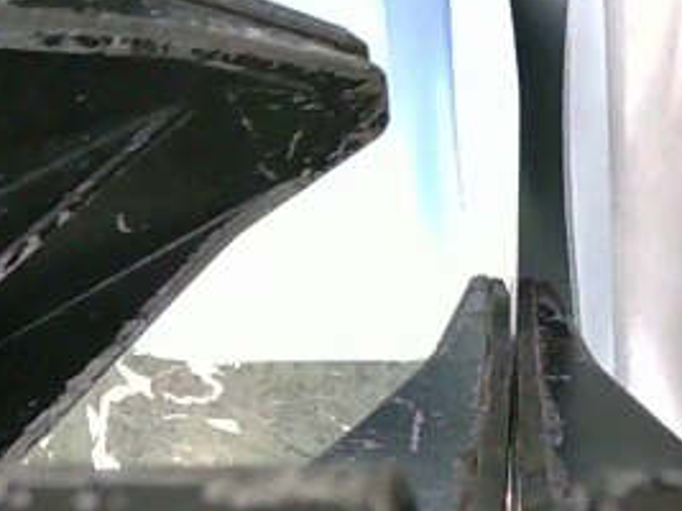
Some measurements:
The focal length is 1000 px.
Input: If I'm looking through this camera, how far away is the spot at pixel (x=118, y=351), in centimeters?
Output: 12.9
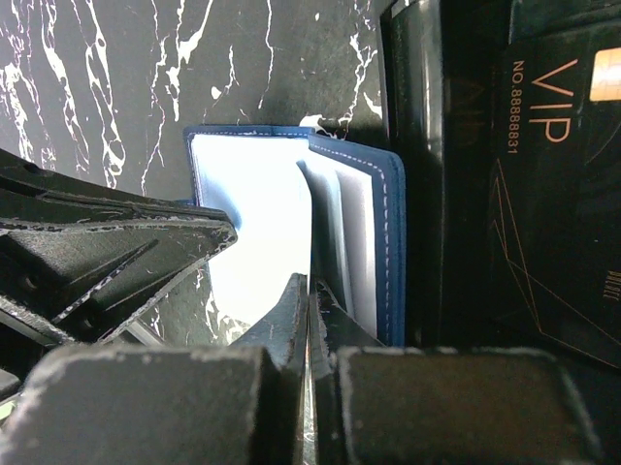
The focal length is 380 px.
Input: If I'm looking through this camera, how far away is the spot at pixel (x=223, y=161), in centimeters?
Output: 17.6
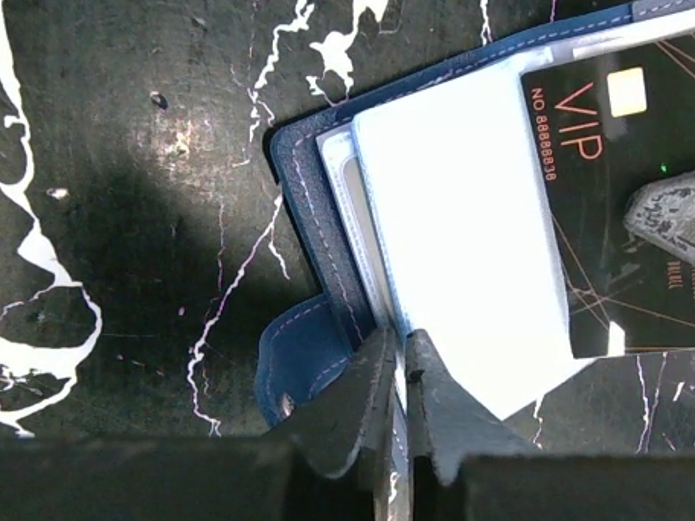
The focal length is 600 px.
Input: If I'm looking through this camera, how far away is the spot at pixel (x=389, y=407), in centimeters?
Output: 9.2
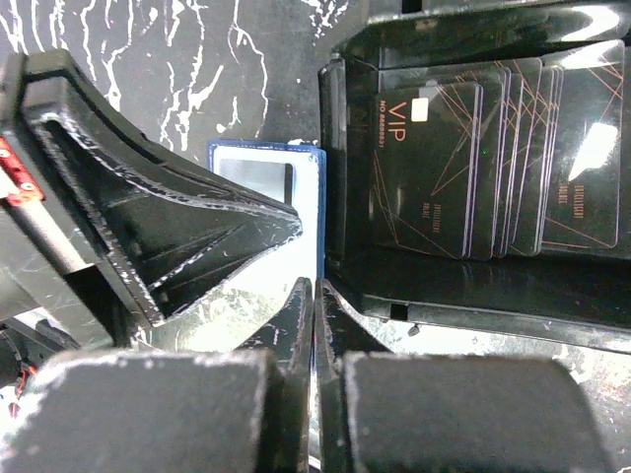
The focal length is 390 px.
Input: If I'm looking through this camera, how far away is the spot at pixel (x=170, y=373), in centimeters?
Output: 3.4
